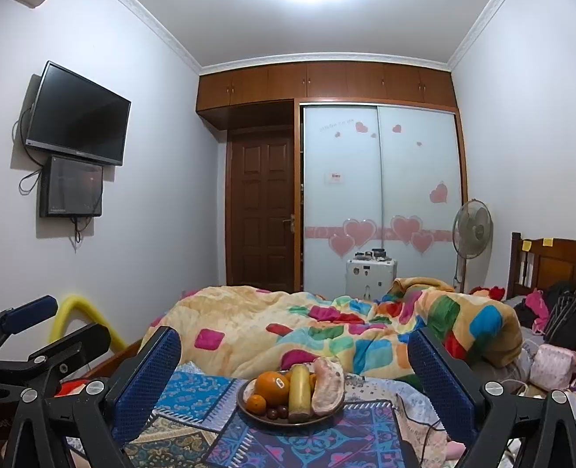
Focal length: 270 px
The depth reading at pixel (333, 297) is seven feet.
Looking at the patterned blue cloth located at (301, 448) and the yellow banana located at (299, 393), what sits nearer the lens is the patterned blue cloth.
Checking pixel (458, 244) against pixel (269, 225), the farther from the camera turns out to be pixel (269, 225).
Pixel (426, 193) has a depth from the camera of seven feet.
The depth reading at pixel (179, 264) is seven feet.
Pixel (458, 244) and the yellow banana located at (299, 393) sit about six feet from each other.
